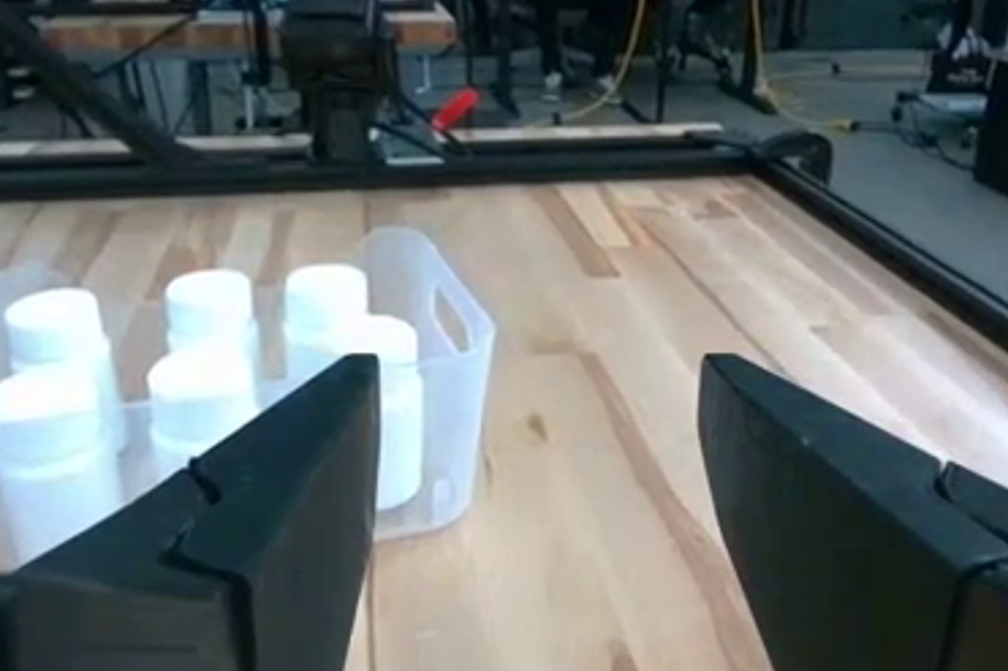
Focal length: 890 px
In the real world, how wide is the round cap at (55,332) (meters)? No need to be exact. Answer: 0.03 m
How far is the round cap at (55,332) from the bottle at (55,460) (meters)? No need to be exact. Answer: 0.04 m
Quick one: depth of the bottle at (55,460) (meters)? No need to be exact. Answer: 0.28 m
